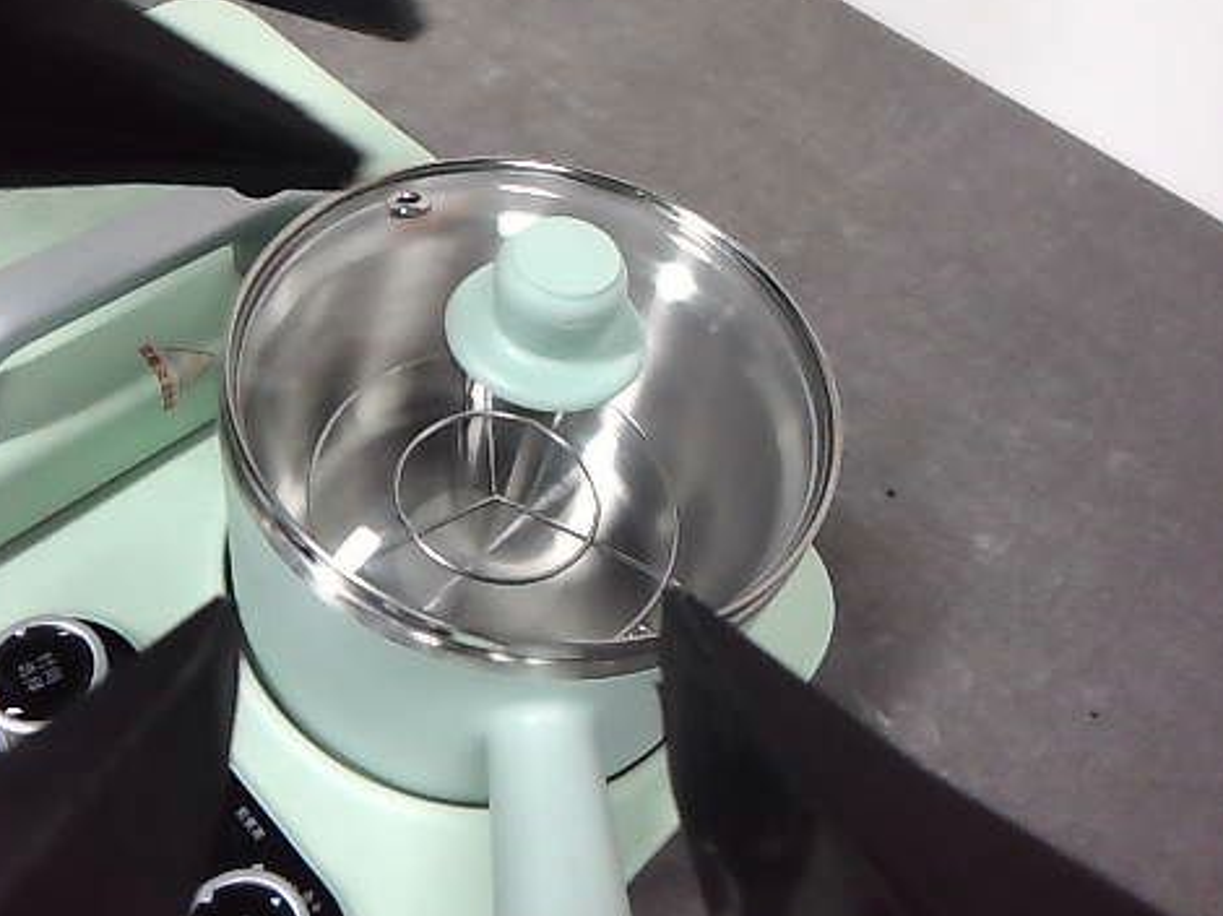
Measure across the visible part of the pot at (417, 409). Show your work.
Physical size: about 17.8 cm
Edge pixels: (381, 778), (619, 184)
Apparent size = sqrt((619 - 381)^2 + (778 - 184)^2) = 640 px
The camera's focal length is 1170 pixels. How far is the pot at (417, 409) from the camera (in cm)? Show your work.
Depth = focal length * physical size / apparent size = 1170 * 17.8 / 640 = 32.5 cm
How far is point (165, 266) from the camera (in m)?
0.337
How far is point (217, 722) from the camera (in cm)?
11.0
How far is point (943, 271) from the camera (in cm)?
56.6
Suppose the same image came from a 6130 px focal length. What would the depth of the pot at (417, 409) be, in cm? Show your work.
Depth = focal length * physical size / apparent size = 6130 * 17.8 / 640 = 170.5 cm
